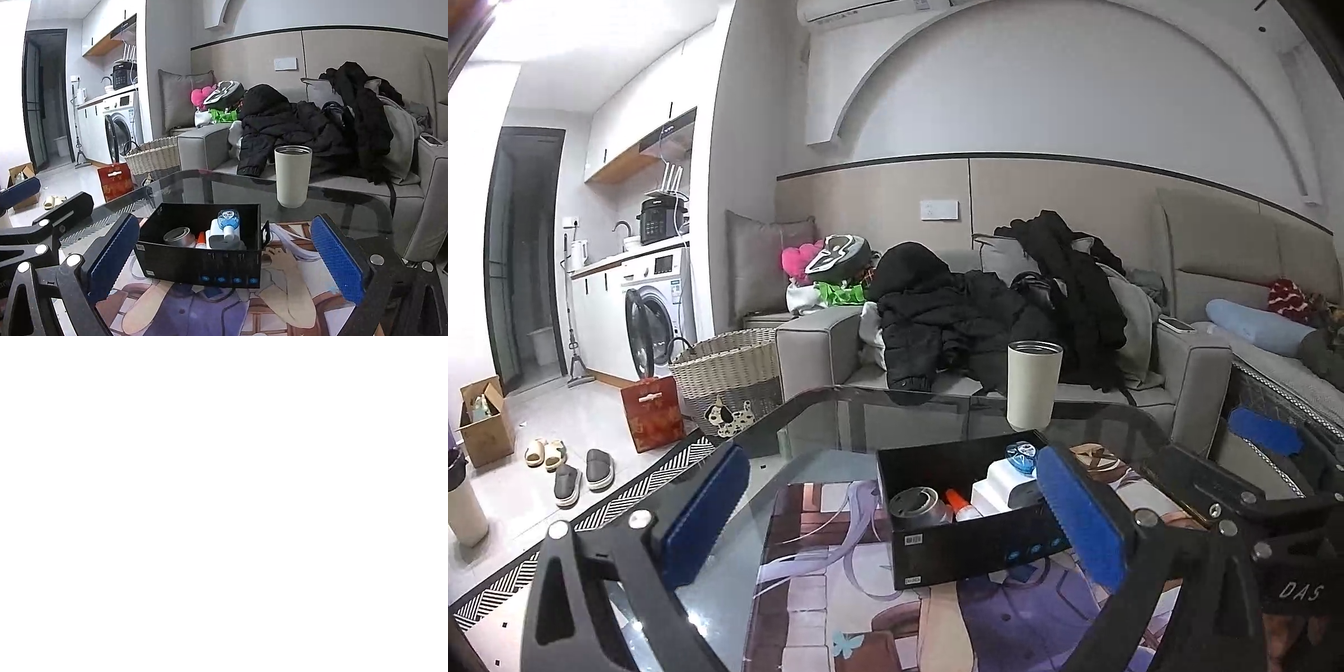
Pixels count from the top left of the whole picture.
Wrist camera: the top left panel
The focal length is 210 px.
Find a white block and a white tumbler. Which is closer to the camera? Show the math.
White block: at (217, 233), depth ≈ 26.6 cm
White tumbler: at (292, 175), depth ≈ 42.2 cm
Comparison: 26.6 < 42.2
Closer to the camera: white block
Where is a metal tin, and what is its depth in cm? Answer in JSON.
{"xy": [179, 236], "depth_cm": 32.2}
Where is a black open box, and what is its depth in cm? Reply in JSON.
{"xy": [202, 265], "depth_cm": 23.8}
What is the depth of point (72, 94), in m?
2.380
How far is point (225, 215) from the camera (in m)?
0.278
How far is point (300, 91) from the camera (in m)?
1.343
